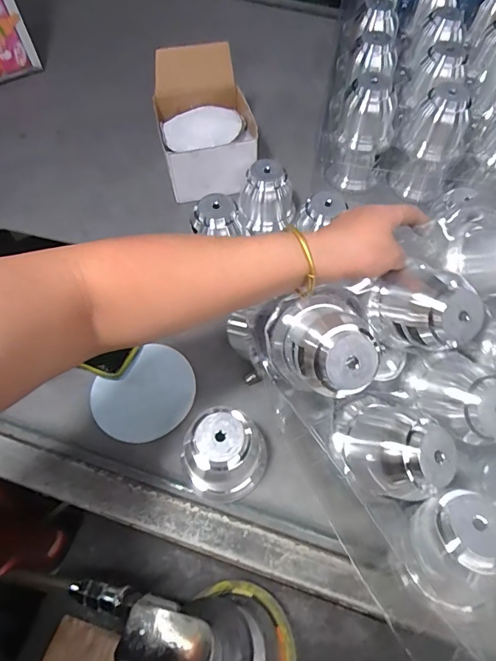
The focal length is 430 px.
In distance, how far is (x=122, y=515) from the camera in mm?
464

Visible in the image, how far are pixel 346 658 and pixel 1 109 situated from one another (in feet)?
3.15

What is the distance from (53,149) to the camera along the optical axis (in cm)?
70.6

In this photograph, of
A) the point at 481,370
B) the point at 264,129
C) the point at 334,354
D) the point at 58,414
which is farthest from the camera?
the point at 264,129

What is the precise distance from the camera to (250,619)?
39.6 cm

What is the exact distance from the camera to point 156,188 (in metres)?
0.70

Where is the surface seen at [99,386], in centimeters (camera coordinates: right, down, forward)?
(-17.5, 6.4, 52.6)

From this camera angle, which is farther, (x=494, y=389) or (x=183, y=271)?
(x=494, y=389)

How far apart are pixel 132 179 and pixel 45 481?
1.524 ft

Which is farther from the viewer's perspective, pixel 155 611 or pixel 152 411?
pixel 152 411

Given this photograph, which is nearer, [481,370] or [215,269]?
[215,269]

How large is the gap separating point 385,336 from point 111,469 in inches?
12.89

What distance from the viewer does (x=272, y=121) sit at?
76.1cm

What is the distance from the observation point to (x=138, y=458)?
491 millimetres

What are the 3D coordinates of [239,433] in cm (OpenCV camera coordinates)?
(-0.8, 9.6, 41.3)

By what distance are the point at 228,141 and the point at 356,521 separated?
0.51m

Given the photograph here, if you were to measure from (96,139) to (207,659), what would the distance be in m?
0.71

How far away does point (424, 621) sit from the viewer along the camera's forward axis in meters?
0.42

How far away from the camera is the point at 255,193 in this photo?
593 mm

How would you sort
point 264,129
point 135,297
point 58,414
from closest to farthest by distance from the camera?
point 135,297 → point 58,414 → point 264,129

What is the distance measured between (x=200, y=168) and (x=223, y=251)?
1.125 ft

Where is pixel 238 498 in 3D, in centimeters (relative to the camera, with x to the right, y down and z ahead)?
(-0.9, 17.6, 46.9)

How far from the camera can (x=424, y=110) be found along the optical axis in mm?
561
